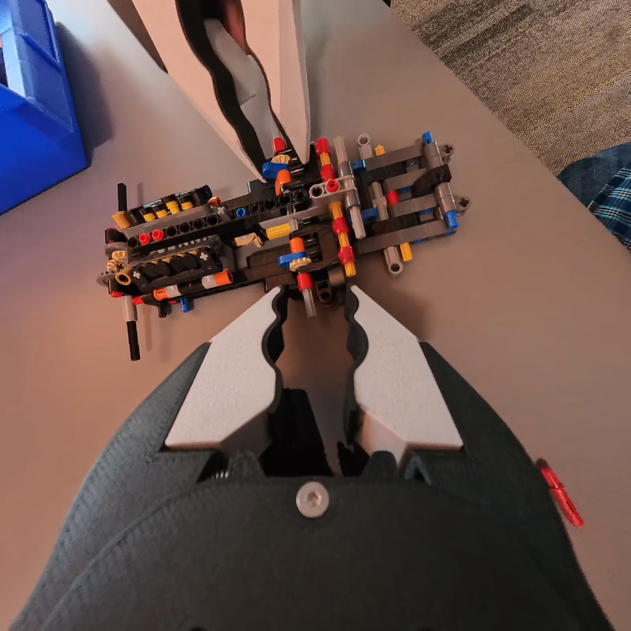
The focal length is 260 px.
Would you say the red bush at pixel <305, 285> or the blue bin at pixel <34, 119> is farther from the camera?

Given the red bush at pixel <305, 285> and the blue bin at pixel <34, 119>, the farther one from the lens is the blue bin.

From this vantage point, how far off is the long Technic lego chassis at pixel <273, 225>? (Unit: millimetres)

In this image, the depth of the long Technic lego chassis at pixel <273, 225> is roughly 147 mm.

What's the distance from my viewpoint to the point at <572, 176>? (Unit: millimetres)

The point at <572, 176> lies at roughly 256 mm from the camera.

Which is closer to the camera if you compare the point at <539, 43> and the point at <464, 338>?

Of the point at <464, 338> and the point at <539, 43>, the one nearer the lens is the point at <464, 338>.

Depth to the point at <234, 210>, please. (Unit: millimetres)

In this image, the depth of the point at <234, 210> is roughly 141 mm.

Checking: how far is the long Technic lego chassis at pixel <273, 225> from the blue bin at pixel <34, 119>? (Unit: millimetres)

Between the long Technic lego chassis at pixel <273, 225> and the blue bin at pixel <34, 119>, the distance is 168 mm.

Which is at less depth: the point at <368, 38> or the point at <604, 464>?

Comparing the point at <368, 38> with the point at <604, 464>, the nearer to the camera is the point at <604, 464>.

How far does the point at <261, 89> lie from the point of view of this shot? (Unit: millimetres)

The estimated depth of the point at <261, 89> from the camera is 192 mm.

